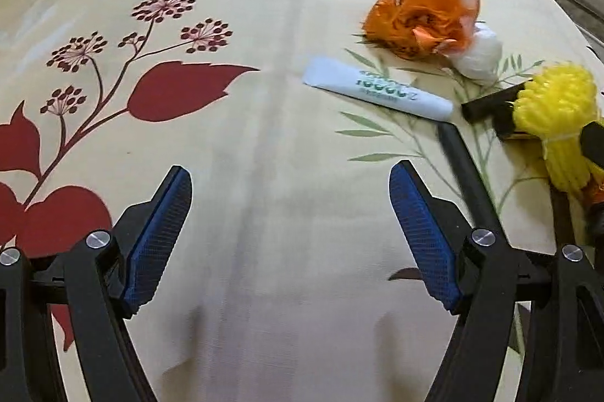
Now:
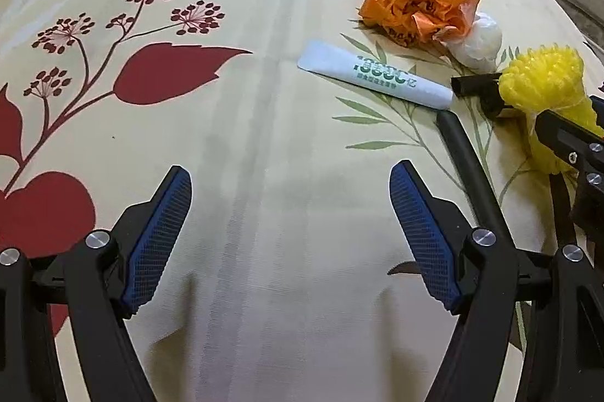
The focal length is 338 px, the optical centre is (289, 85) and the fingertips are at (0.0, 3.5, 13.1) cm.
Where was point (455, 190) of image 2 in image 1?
[454, 196]
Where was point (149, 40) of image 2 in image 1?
[160, 59]
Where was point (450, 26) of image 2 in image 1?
[450, 39]
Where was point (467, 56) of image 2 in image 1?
[468, 68]
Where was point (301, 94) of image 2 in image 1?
[306, 109]
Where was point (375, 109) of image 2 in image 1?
[377, 122]
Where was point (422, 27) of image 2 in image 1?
[423, 41]
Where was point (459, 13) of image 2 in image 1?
[459, 26]
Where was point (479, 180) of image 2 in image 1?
[478, 189]
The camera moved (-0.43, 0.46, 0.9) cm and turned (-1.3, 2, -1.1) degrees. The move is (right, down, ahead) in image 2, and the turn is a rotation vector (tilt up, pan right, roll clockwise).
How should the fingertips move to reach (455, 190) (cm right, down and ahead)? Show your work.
Match in image 1: (454, 196)
Lens distortion: large, but it mostly cancels out here
With the camera's turn undone = (454, 196) rotated by (1.3, -2, 1.1) degrees = (436, 189)
Disparity in x = 436 − 455 = -19 px
Pixels from centre = 436 − 289 = 147 px
Depth = (focal length × move right − pixels from centre × move ahead) / disparity = (338 × (-0.43) − 147 × 0.9) / (-19) = (-145.34 − 132.3) / (-19) = -277.64 / (-19) = 14.6 cm
Right of the camera ≈ 8.1 cm
Down from the camera ≈ 5.2 cm
Offset = (right, down, depth) − fingertips = (8.1, 5.2, 14.6) − (0.0, 3.5, 13.1) = (8.1, 1.7, 1.5) cm
Is that point where the fingertips would close? no
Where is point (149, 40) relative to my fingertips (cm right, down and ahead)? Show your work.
Match in image 1: (160, 59)
Lens distortion: small
With the camera's turn undone = (160, 59) rotated by (1.3, -2, 1.1) degrees = (147, 48)
Disparity in y = 48 − 40 = 8 px, too small to triangulate
Estimated depth ≈ 21.6 cm
Right of the camera ≈ -9.6 cm
Down from the camera ≈ -3.0 cm
Offset = (right, down, depth) − fingertips = (-9.6, -3.0, 21.6) − (0.0, 3.5, 13.1) = (-9.6, -6.5, 8.5) cm
Is that point where the fingertips would close? no
